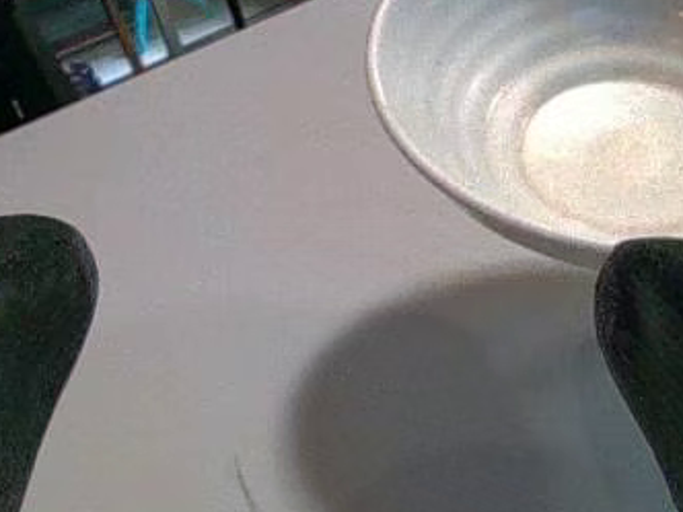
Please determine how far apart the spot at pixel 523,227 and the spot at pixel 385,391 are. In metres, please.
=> 0.118 metres
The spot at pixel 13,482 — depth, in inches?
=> Maybe 3.3 inches.
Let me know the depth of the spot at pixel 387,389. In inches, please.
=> Somewhere near 12.3 inches.
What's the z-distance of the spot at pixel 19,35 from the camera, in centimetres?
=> 92.2 centimetres, roughly.
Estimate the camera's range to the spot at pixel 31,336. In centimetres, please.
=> Maybe 8.3 centimetres.
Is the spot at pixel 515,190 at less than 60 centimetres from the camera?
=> yes
